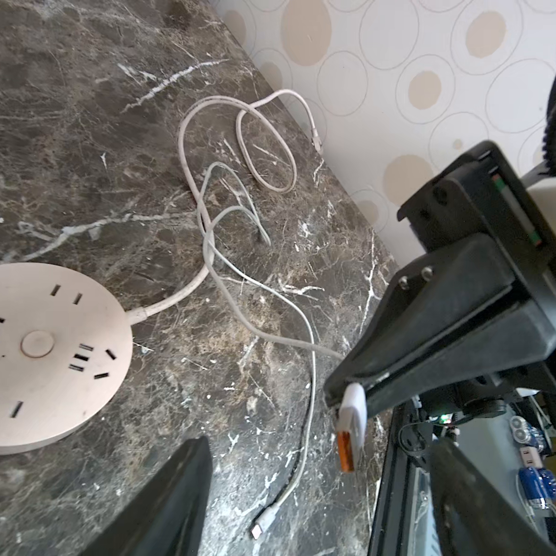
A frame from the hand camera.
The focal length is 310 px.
Question: How far do the fingertips need to slide left or right to match up with the round pink power strip at [10, 356]? Roughly is fine. Don't use digits.
Answer: Seventeen centimetres to the left.

Question: In the direction the gripper is pointing, how far off is the round pink power strip at [10, 356]? Roughly is fine. Don't use digits.
Answer: Seven centimetres.

